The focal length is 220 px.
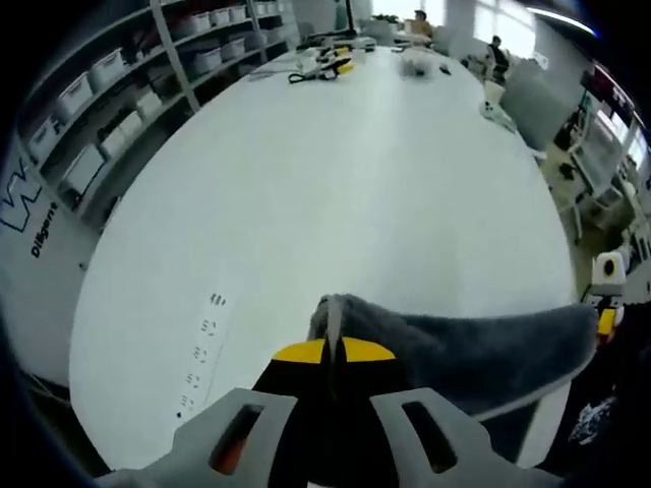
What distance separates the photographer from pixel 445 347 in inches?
6.85

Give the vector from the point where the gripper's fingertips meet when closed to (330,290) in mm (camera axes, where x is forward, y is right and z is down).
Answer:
(133, 4, 7)

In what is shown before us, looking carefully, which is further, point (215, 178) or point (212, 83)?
point (212, 83)

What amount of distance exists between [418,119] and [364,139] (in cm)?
17.1

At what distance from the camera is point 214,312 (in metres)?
0.257

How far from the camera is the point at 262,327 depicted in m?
0.243

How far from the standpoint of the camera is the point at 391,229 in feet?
0.949

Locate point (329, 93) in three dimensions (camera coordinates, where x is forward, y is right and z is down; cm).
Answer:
(54.0, 0.0, -45.3)

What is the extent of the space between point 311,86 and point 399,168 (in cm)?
49.2

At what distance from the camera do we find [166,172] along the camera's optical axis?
1.509 ft

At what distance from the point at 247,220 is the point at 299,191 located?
0.313ft

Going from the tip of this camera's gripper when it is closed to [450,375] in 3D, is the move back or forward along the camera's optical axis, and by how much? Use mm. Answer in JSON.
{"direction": "forward", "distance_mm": 32}

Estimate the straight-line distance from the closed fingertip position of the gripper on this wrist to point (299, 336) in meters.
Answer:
0.129

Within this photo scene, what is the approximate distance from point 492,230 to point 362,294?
0.232 m

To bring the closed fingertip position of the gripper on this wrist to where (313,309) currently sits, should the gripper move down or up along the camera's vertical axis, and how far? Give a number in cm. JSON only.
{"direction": "down", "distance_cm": 2.8}

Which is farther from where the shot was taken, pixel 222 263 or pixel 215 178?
pixel 215 178

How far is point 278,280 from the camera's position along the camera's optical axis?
0.892ft

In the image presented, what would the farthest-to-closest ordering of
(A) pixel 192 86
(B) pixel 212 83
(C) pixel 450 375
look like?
(B) pixel 212 83 → (A) pixel 192 86 → (C) pixel 450 375

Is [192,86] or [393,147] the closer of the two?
[393,147]

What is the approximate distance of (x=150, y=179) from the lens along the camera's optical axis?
1.530ft

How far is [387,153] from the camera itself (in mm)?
368

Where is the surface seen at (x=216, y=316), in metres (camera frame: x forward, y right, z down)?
(0.254, -0.154, 0.101)

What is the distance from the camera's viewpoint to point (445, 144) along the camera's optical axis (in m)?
0.371

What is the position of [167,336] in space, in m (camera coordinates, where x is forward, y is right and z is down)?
(0.243, -0.252, 0.145)

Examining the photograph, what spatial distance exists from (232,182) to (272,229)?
15.7 centimetres

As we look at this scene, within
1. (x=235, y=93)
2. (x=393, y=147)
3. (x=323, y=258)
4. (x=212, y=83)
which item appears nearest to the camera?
(x=323, y=258)

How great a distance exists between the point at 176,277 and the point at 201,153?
35.2 cm
